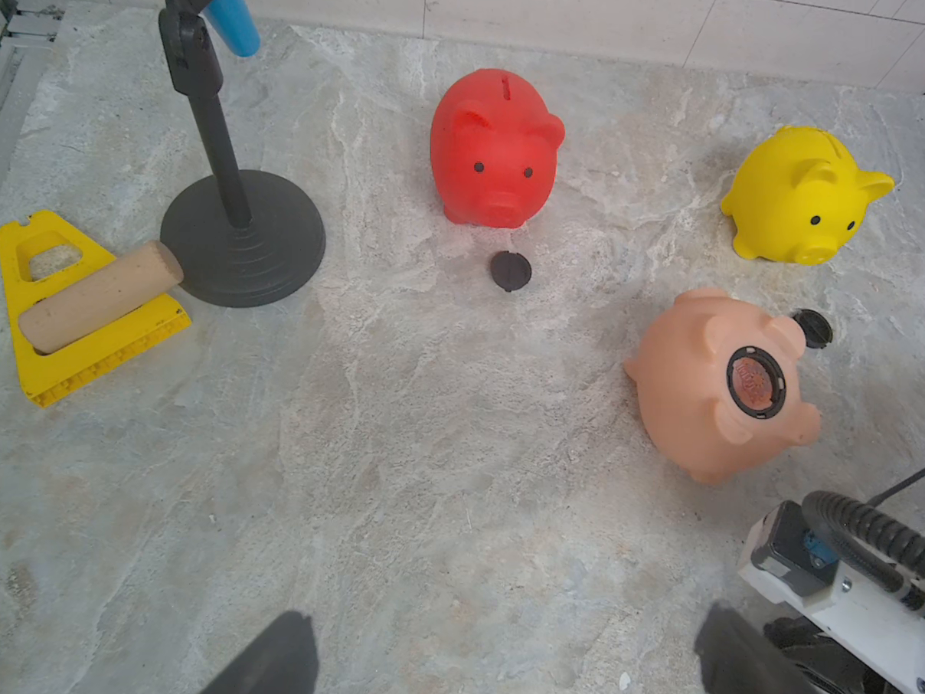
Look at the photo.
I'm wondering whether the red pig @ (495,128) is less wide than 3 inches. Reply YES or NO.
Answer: NO
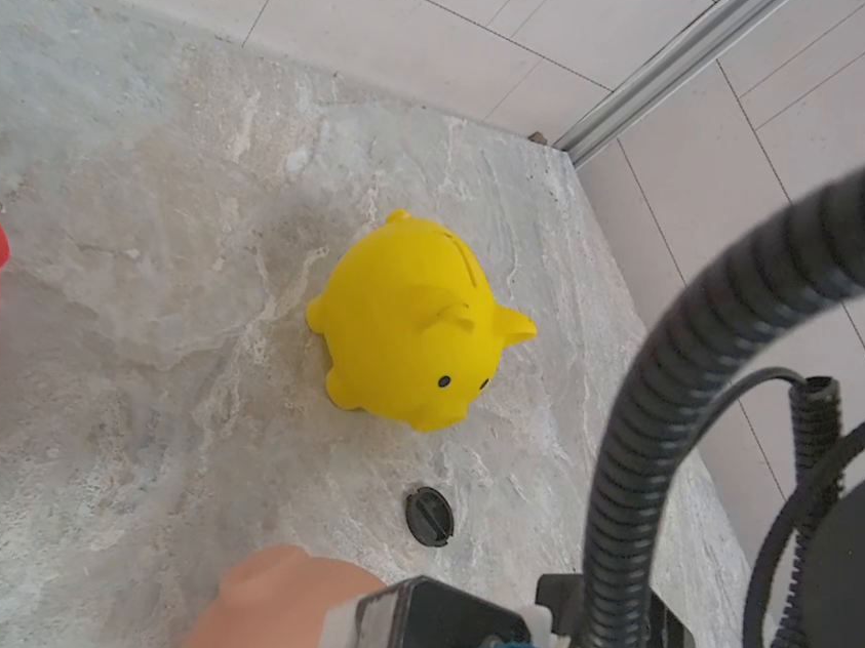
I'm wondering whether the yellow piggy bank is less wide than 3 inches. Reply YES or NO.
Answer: NO
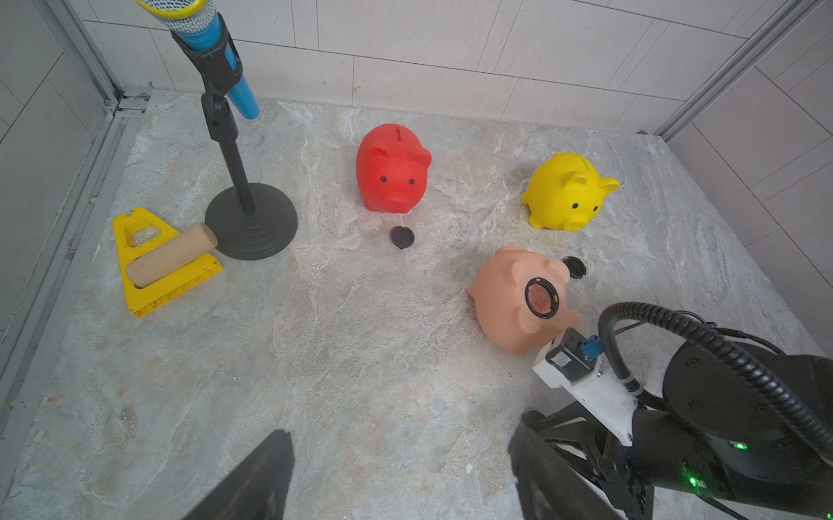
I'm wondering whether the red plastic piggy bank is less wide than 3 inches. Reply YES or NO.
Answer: NO
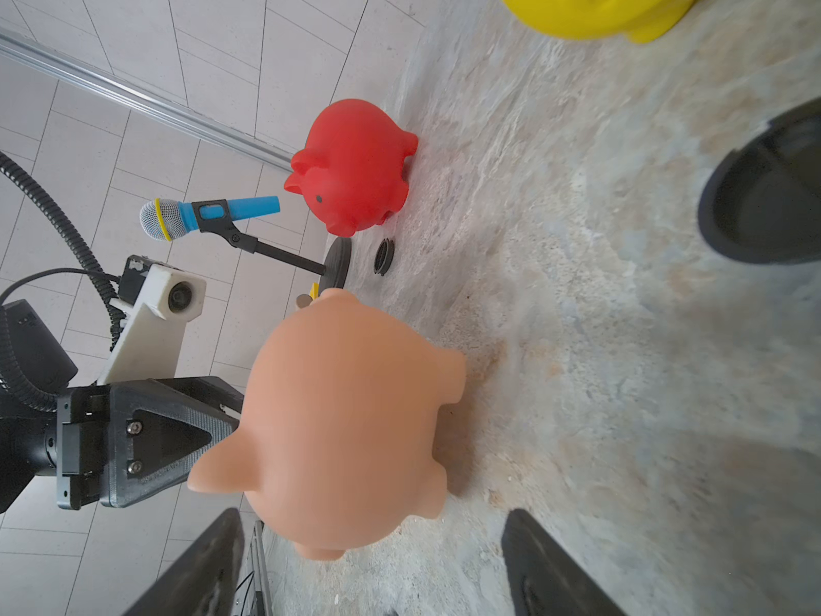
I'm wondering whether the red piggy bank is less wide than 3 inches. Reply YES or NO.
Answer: NO
